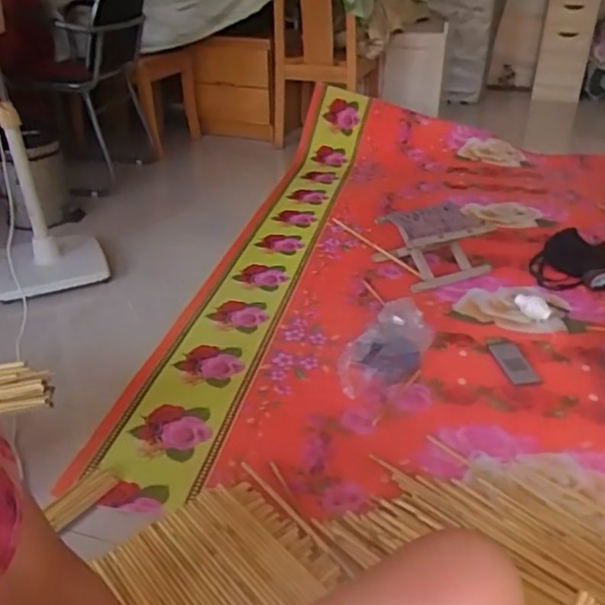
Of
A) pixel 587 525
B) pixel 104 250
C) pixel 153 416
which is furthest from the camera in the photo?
pixel 104 250

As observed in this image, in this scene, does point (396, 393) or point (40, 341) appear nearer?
point (396, 393)

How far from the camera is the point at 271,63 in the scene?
2.782 meters

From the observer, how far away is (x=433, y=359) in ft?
4.862

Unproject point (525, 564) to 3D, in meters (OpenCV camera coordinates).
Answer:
(0.357, 0.421, 0.969)

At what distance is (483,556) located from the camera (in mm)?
461

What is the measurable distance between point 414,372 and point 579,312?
611 mm

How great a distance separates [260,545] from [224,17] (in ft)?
6.752

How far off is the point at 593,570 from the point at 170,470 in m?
0.763

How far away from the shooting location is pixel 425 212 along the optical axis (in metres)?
1.907

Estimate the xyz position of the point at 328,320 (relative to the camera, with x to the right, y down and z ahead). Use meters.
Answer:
(0.070, 0.049, 1.648)

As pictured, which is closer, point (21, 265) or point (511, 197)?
point (21, 265)

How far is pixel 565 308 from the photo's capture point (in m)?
1.681

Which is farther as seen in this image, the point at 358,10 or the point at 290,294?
the point at 358,10

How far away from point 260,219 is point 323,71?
88.2cm

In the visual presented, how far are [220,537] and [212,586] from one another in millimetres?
87

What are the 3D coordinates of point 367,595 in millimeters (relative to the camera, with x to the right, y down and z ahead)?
(50, 227, 467)

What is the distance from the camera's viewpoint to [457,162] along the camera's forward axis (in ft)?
9.033

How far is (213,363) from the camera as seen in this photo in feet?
4.837

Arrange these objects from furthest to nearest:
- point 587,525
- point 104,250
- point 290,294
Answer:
point 104,250 > point 290,294 > point 587,525

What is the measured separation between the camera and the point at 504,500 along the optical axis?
1.108 meters

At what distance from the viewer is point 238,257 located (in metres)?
1.955

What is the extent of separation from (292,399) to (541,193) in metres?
1.763
